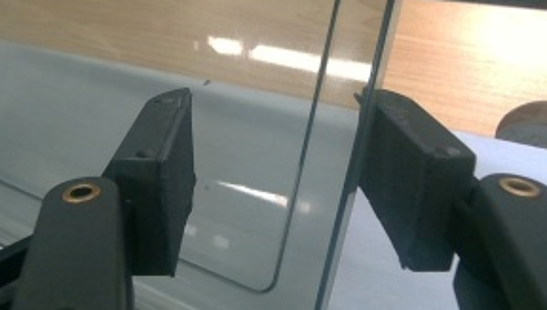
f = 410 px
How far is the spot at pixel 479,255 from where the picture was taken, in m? 0.074 m
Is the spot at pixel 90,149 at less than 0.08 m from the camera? nope
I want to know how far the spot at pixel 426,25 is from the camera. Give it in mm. 225 mm
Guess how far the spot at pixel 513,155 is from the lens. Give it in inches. 6.1 in
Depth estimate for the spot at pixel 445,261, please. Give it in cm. 8.5 cm
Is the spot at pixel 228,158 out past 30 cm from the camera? nope
